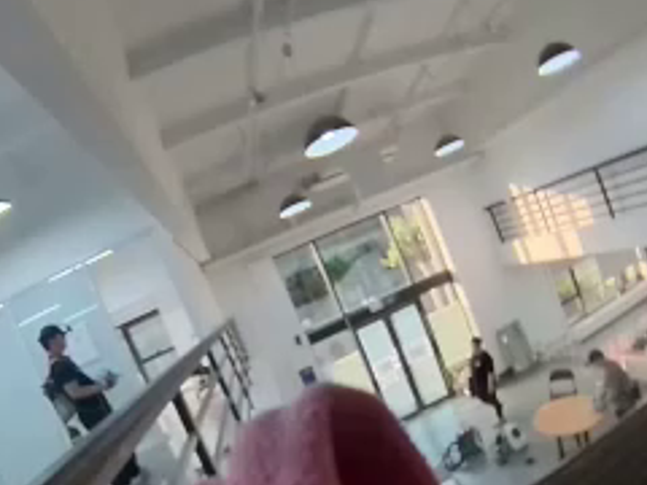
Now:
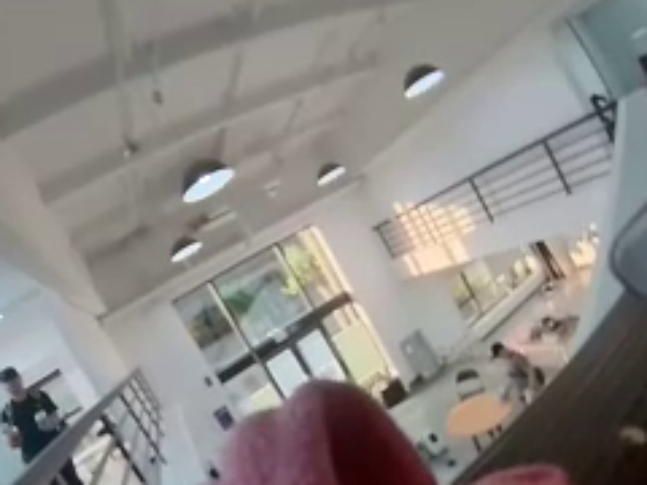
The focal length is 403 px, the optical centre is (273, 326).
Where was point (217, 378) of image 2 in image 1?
[306, 338]
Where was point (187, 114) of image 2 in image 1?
[313, 70]
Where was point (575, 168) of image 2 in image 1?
out of view
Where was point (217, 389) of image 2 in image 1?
[305, 349]
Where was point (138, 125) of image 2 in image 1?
[264, 77]
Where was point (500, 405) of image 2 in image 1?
[591, 411]
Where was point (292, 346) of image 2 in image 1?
[386, 317]
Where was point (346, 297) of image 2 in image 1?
[447, 276]
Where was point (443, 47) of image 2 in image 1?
[579, 26]
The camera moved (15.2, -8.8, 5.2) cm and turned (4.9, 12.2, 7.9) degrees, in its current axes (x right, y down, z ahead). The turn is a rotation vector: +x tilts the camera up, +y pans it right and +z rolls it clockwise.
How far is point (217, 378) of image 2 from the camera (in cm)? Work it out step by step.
In image 1: (306, 338)
Lens distortion: small
Without the rotation = (306, 338) rotated by (-4.9, -12.2, -7.9) degrees = (224, 374)
Parallax in x = 224 - 217 = 7 px, too small to triangulate
Depth by eye ~ 783.9 cm
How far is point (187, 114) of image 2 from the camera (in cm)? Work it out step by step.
In image 1: (313, 70)
Lens distortion: too large to triangulate
Depth by eye ~ 489.4 cm
